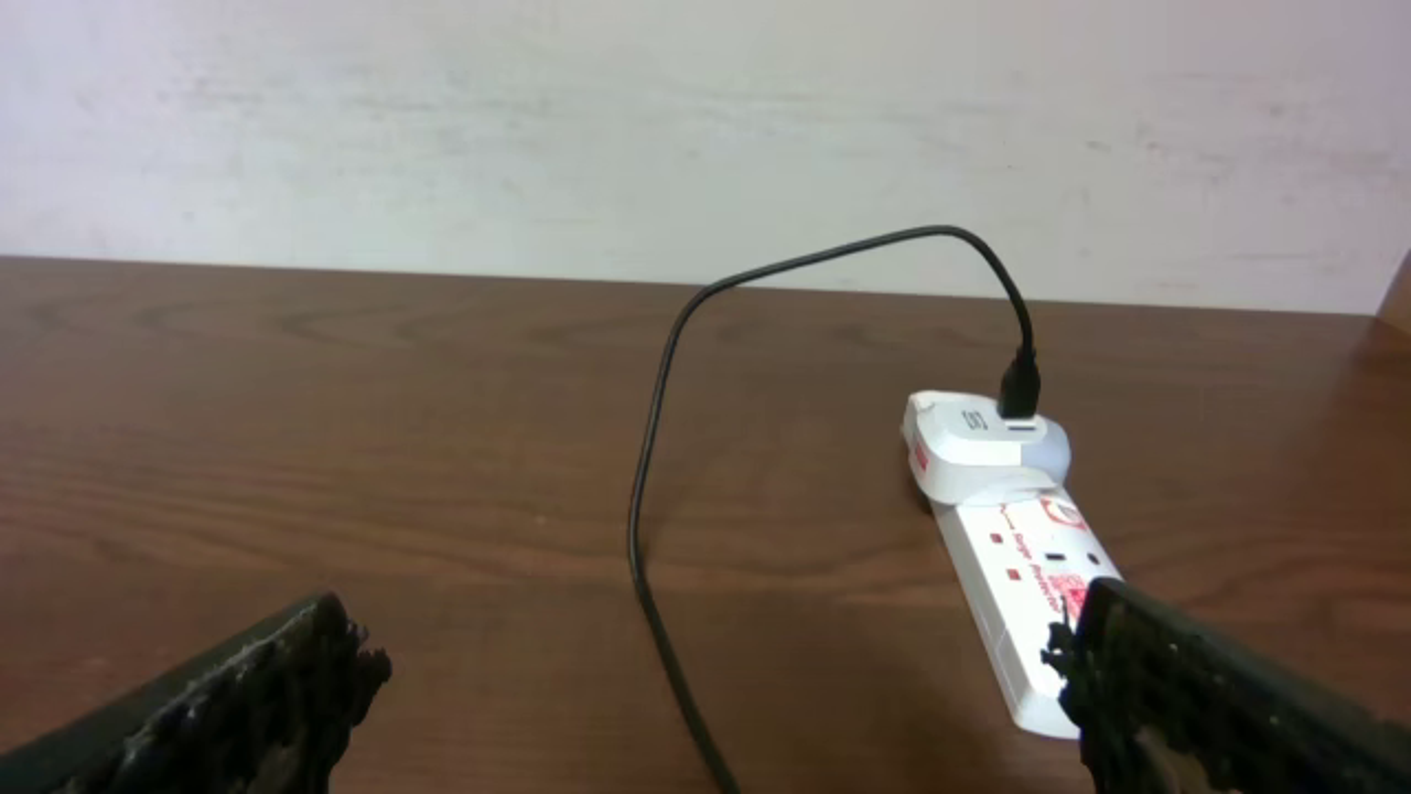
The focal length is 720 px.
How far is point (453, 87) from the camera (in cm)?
54.7
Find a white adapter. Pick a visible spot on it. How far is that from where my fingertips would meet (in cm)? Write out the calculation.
Where the fingertips would meet: at (697, 656), depth: about 9.5 cm
White adapter: at (986, 459), depth: about 32.8 cm
Forward = object depth - fingertip depth = 32.8 - 9.5 = 23.3 cm
Right of the fingertips: about 13.2 cm
Down from the fingertips: about -0.4 cm
Straight-line distance = sqrt(forward^2 + right^2 + down^2) = sqrt(23.3^2 + 13.2^2 + (-0.4)^2) = 26.8 cm
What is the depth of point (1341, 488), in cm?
39.9
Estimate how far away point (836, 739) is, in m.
0.26
